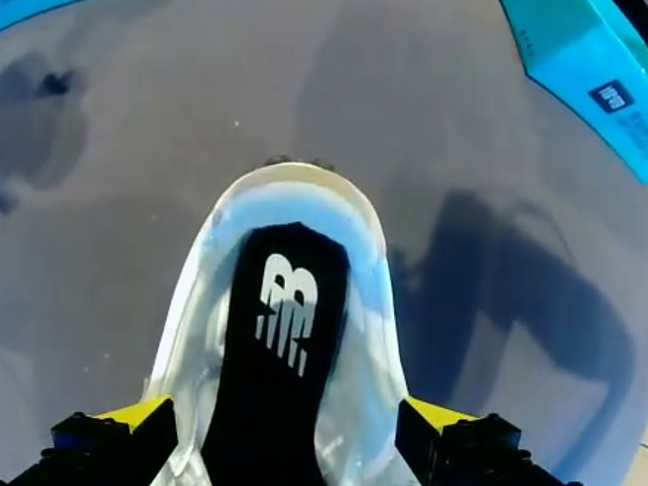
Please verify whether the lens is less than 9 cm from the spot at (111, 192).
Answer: No.
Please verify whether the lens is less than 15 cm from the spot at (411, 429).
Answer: Yes.
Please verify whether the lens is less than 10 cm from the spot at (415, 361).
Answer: No.
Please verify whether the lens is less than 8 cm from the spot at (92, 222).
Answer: No.
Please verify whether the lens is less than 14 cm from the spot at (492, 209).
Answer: No.
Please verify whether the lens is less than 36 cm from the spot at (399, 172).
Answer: Yes.
